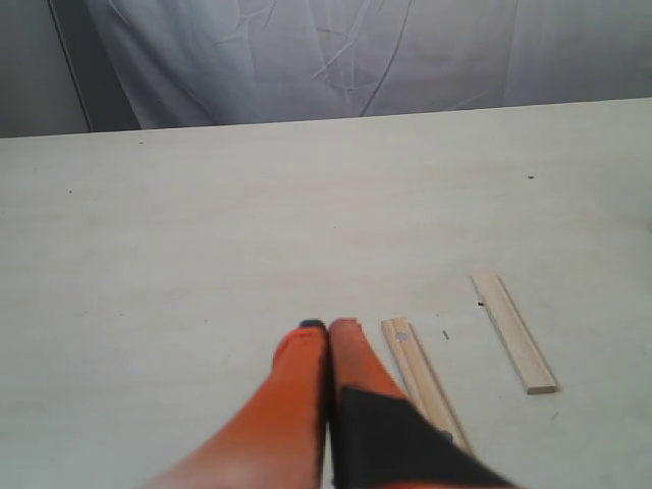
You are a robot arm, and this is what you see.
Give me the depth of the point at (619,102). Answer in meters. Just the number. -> 0.694
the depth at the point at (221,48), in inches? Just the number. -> 29.1
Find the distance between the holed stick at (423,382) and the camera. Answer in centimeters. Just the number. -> 31.5
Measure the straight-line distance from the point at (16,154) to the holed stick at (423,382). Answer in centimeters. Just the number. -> 53.6
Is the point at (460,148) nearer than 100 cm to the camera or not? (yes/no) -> yes
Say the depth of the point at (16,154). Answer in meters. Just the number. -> 0.593
